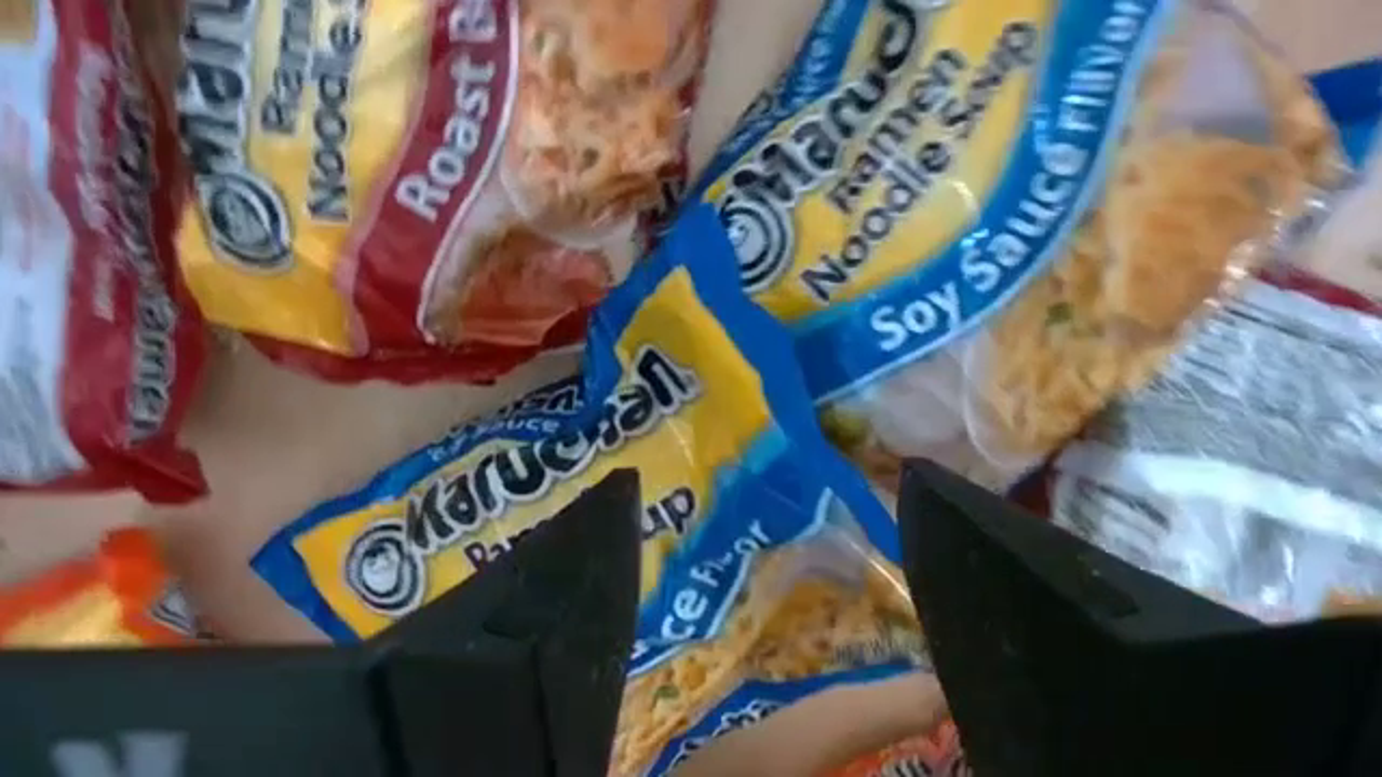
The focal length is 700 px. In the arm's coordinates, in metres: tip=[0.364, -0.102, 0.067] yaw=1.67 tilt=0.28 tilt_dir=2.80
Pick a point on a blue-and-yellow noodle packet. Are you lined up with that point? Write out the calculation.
Blue-and-yellow noodle packet: pixel (1009, 171)
Spot straight below the gripper: (729, 474)
Gap right in the image: about 0.057 m
Gap up in the image: about 0.058 m
Image right, in the arm's axes = (cos(yaw), sin(yaw)) = (cos(1.67), sin(1.67)) = (-0.099, 0.995)
Image up, in the arm's axes = (-sin(yaw), cos(yaw)) = (-0.995, -0.099)
Move = gap right * image right + gap up * image up = 0.057 * (-0.099, 0.995) + 0.058 * (-0.995, -0.099) = (-0.063, 0.051) m
Target = tip + move = (0.364, -0.102) + (-0.063, 0.051) = (0.301, -0.051) m
Length of the move = sqrt((-0.063)^2 + 0.051^2) = 0.081 m
Lined up (within 0.02 m)? 0.081 >= 0.02, so no
